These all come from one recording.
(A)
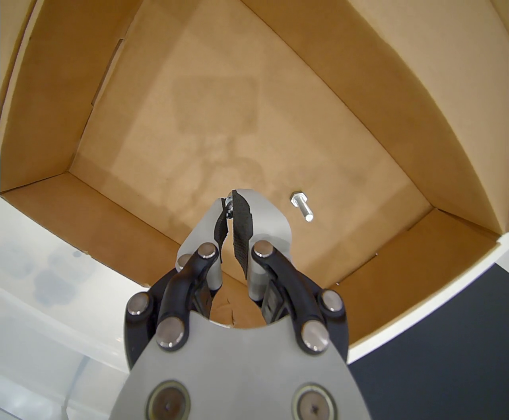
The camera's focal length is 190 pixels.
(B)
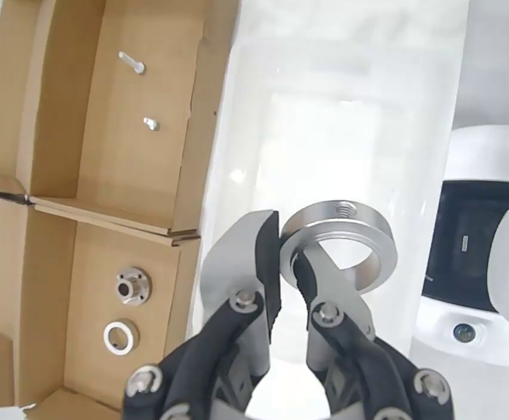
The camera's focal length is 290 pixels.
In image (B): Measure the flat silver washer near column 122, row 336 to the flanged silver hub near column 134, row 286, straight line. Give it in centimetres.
9.2 centimetres
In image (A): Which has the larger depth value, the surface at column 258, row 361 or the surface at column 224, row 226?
the surface at column 224, row 226
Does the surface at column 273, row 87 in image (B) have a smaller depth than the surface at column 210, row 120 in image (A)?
no
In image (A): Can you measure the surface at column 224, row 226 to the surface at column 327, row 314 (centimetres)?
6.8 centimetres
